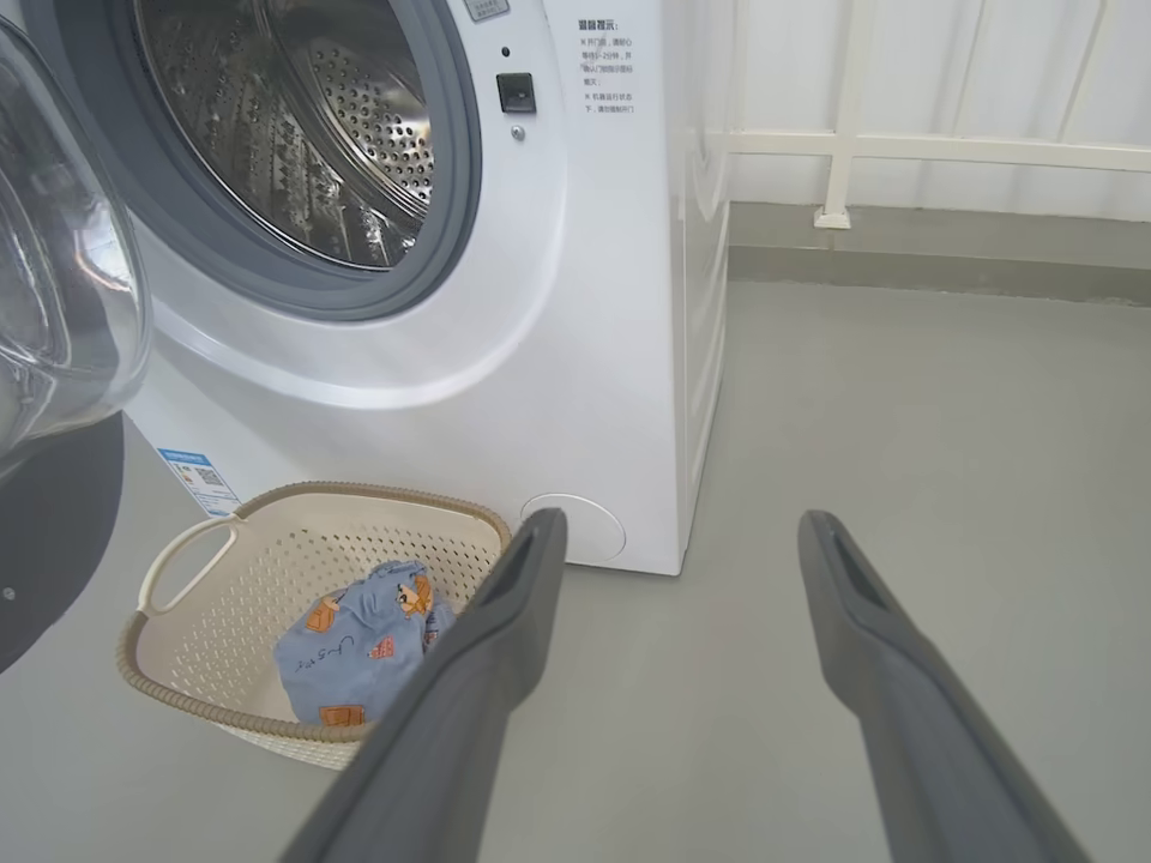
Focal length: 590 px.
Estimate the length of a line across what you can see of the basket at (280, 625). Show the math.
Actual size ≈ 24.1 cm
Endpoints: (214, 723), (376, 486)
Apparent size = √((376 - 214)² + (723 - 486)²) = 287 px
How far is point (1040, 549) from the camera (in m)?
0.661
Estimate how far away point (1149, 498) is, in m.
0.712
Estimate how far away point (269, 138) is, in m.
0.587
